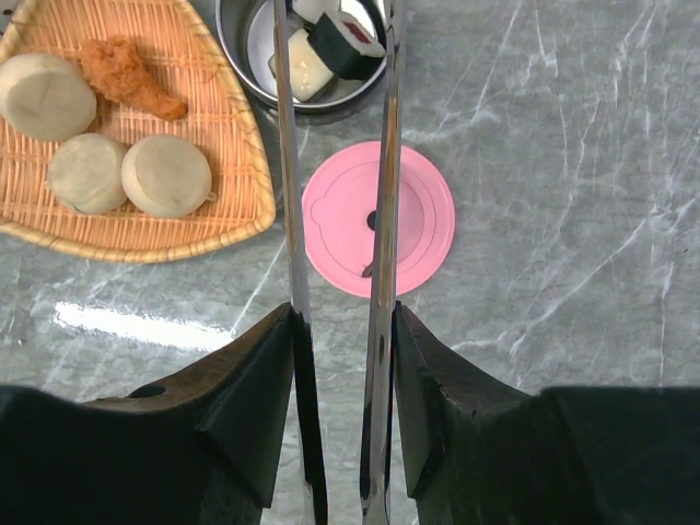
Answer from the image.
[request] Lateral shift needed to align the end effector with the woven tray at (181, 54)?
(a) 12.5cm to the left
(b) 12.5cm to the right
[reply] a
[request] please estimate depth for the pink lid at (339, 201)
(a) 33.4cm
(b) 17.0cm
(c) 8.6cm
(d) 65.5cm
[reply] a
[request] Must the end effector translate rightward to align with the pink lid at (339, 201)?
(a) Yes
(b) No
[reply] b
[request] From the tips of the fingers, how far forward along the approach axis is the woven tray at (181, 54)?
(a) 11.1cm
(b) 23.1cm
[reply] b
